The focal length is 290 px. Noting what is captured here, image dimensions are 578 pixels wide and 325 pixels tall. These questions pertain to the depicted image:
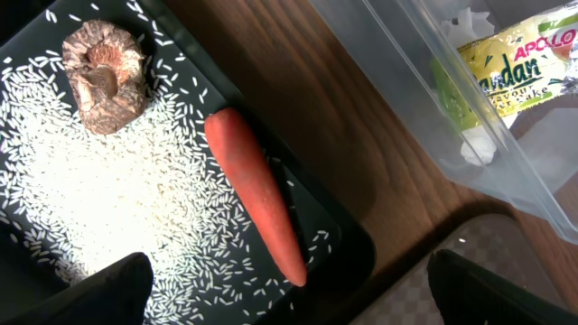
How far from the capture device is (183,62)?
0.191 metres

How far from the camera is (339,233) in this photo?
232mm

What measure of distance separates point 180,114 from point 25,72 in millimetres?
92

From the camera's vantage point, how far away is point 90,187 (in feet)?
0.638

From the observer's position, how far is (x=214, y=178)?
207 mm

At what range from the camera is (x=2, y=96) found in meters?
0.177

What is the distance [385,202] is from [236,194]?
0.394 ft

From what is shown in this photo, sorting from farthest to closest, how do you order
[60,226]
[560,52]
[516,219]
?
[516,219]
[60,226]
[560,52]

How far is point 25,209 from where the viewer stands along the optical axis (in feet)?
0.625

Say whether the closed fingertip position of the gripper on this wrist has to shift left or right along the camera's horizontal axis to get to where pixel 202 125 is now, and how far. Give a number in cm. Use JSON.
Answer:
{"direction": "left", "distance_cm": 5.9}

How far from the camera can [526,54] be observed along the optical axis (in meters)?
0.179

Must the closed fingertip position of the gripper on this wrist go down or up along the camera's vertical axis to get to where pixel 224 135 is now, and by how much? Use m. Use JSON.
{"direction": "up", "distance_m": 0.050}

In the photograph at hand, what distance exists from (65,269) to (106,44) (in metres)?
0.154

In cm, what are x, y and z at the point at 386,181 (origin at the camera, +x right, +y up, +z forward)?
(7.7, -1.5, 23.7)

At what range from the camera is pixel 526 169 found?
141 millimetres

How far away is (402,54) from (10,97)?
232mm

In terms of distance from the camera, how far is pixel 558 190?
184mm

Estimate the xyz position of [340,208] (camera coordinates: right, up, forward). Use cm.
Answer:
(3.7, -3.3, 21.8)

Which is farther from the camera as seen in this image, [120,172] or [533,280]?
[533,280]

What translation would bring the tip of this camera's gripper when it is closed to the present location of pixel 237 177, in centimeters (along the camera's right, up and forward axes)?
(-3.4, 2.4, 9.3)

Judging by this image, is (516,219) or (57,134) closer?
(57,134)

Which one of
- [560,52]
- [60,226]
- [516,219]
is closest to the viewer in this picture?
[560,52]

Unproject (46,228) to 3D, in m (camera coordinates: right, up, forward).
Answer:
(-0.164, -0.044, 0.194)

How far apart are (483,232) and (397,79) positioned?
0.172m

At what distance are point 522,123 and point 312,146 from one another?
0.176 meters

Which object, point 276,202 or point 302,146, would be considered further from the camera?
point 302,146

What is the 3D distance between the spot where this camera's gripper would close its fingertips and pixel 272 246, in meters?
0.114
